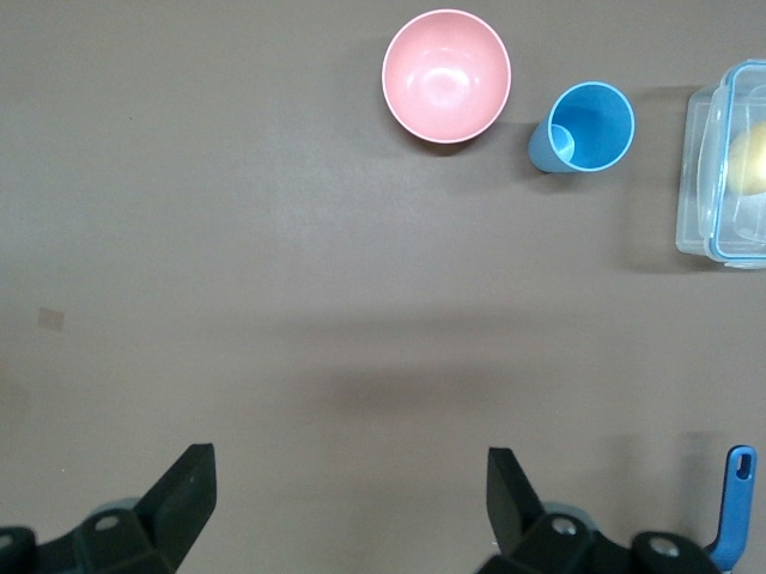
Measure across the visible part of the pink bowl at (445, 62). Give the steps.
True size: about 13.5 cm
Edge pixels: (382, 76), (510, 76)
Apparent size = 510 - 382 = 128 px
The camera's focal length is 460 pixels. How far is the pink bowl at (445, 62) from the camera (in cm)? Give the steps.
Distance = focal length * true size / apparent size = 460 * 13.5 / 128 = 48.5 cm
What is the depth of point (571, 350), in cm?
57.5
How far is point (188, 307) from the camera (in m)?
0.561
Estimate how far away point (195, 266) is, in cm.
55.6
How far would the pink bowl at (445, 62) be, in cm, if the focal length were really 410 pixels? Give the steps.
Distance = focal length * true size / apparent size = 410 * 13.5 / 128 = 43.2 cm
